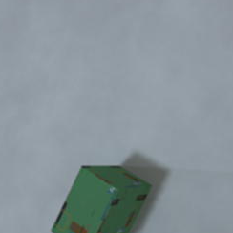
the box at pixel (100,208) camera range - 30.7 centimetres.
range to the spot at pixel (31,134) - 43.3 centimetres.
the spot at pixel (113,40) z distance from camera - 40.0 centimetres.
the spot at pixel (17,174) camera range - 43.5 centimetres.
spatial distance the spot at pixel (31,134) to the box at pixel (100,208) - 15.8 centimetres.
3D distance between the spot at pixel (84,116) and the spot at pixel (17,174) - 10.2 centimetres.
